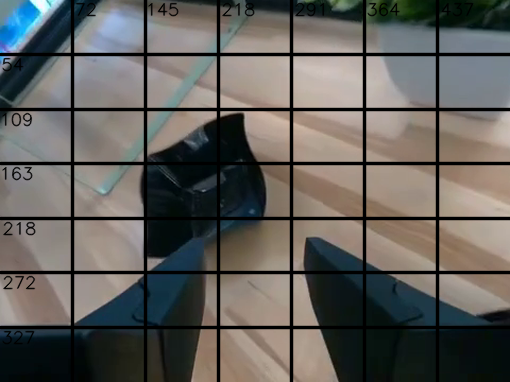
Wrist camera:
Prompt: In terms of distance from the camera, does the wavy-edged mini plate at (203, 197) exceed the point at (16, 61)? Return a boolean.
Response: false

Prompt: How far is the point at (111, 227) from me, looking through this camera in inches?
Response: 11.2 inches

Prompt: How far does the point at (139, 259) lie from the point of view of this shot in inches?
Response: 10.1 inches

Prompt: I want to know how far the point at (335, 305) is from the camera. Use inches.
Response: 3.3 inches

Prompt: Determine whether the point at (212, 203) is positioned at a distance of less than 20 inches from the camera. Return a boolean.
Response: true

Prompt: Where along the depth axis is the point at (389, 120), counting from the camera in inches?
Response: 8.9 inches

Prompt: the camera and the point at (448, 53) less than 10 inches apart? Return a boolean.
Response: true

